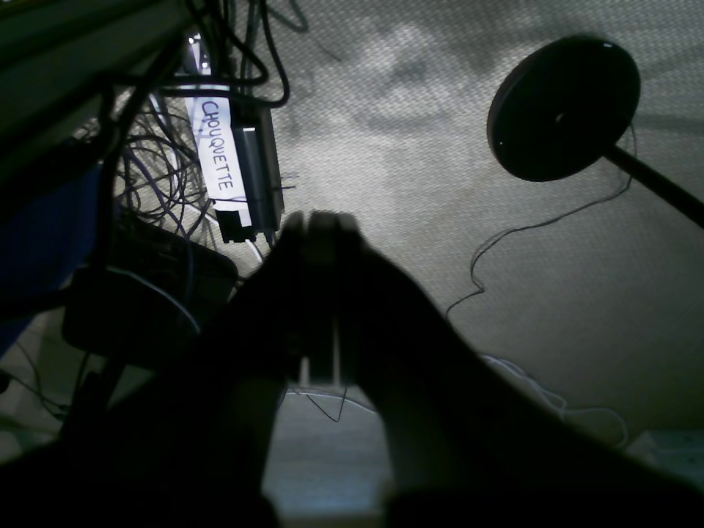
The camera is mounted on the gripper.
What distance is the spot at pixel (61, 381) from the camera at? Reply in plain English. 978 millimetres.
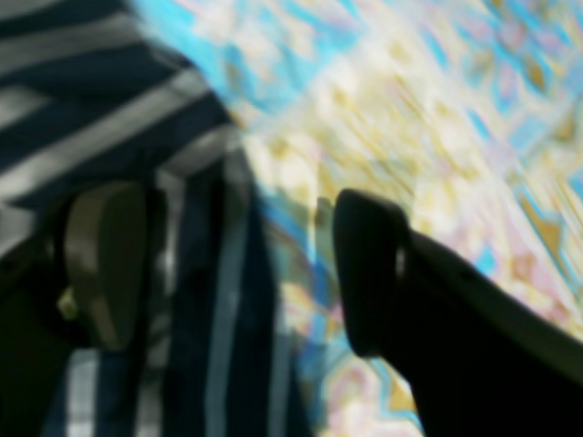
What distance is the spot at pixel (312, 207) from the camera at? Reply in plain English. 168 millimetres.
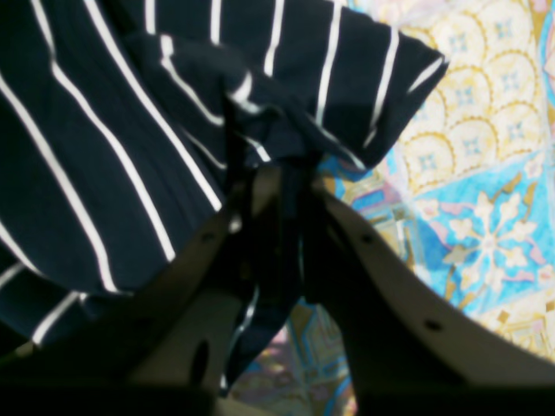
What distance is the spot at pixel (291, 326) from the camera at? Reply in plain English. 183 millimetres.
